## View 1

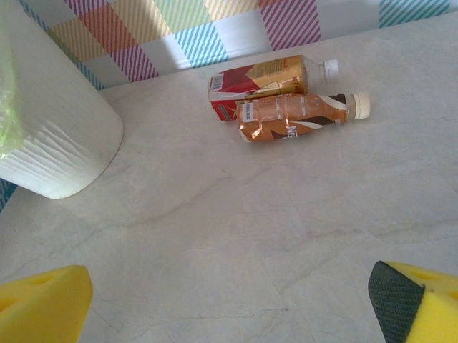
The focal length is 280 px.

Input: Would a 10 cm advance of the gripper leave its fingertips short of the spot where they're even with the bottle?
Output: Yes.
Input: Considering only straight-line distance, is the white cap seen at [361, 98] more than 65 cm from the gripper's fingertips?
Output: No.
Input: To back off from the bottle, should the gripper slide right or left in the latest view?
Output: Left.
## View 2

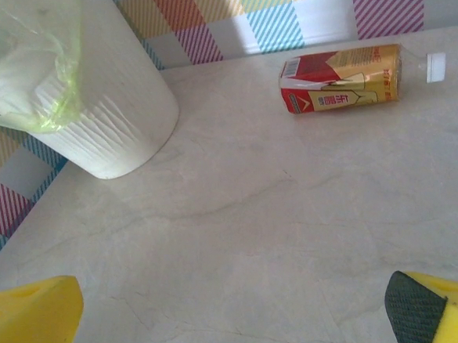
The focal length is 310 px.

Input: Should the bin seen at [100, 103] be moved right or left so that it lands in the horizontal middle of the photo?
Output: Right.
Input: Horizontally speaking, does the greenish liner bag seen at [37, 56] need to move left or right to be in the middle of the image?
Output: Right.
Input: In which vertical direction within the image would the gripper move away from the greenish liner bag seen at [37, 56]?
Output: Down.
